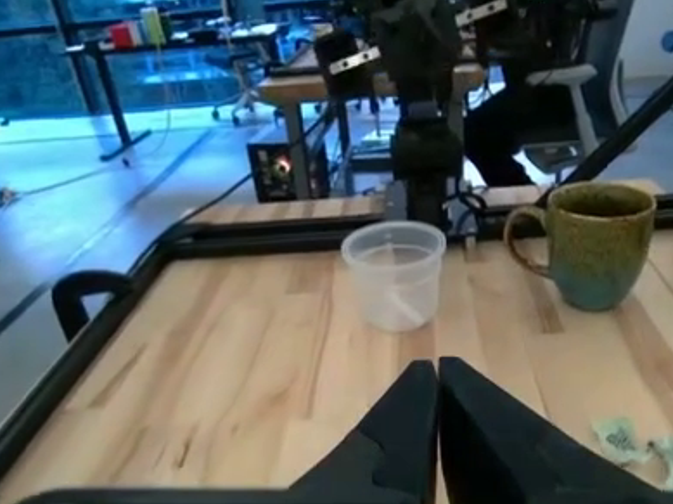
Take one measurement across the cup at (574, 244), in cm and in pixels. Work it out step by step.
Actual size ≈ 12.5 cm
Opposite edges: (562, 297), (590, 183)
Apparent size = √((590 - 562)² + (297 - 183)²) = 117 px
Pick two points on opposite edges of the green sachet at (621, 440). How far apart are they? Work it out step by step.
Actual size ≈ 3.8 cm
Opposite edges: (613, 419), (630, 463)
Apparent size = √((630 - 613)² + (463 - 419)²) = 47 px
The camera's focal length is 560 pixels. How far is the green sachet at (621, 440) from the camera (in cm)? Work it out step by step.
Depth = focal length × actual size / apparent size = 560 × 3.8 / 47 = 45.3 cm
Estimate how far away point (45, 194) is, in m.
3.90
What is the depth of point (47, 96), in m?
5.08
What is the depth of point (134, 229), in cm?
320.9
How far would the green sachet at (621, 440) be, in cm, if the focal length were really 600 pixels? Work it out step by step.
Depth = focal length × actual size / apparent size = 600 × 3.8 / 47 = 48.5 cm
